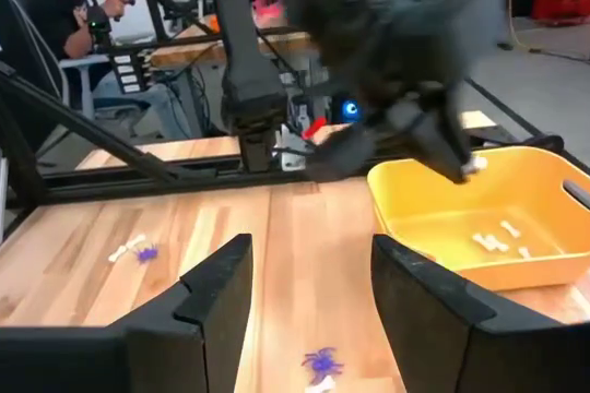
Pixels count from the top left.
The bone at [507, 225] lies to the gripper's right.
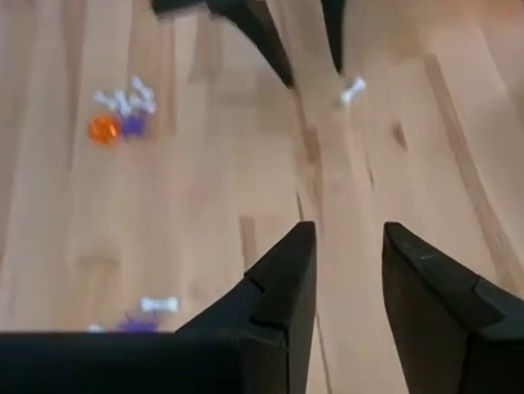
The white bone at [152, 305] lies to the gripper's left.
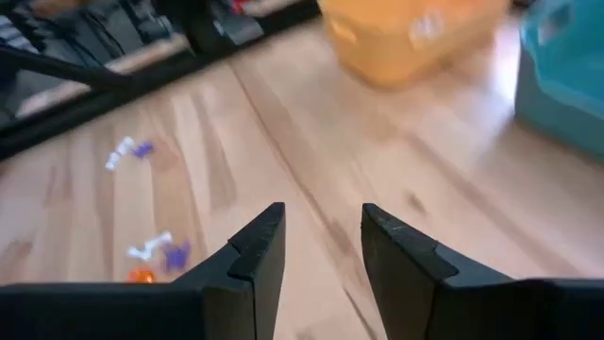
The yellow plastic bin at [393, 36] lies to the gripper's right.
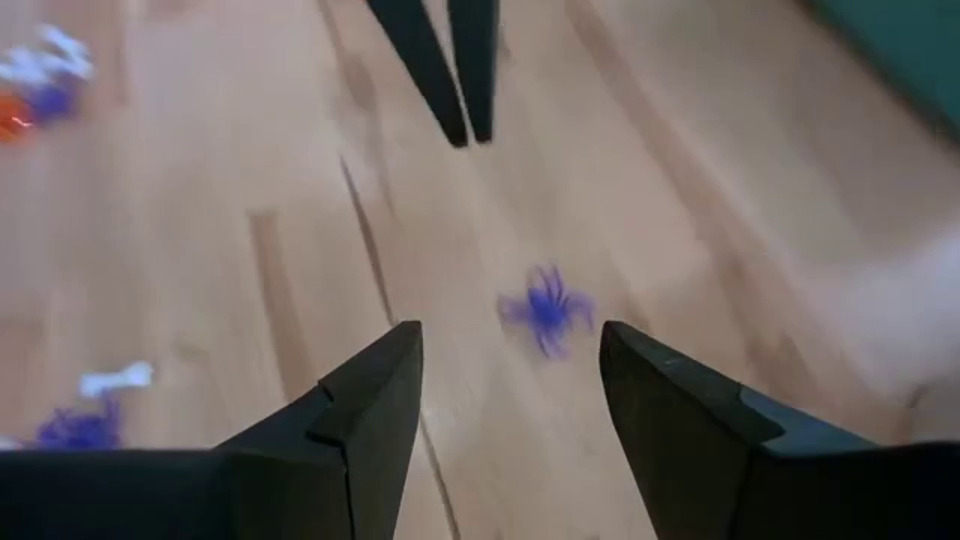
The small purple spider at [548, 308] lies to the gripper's right.
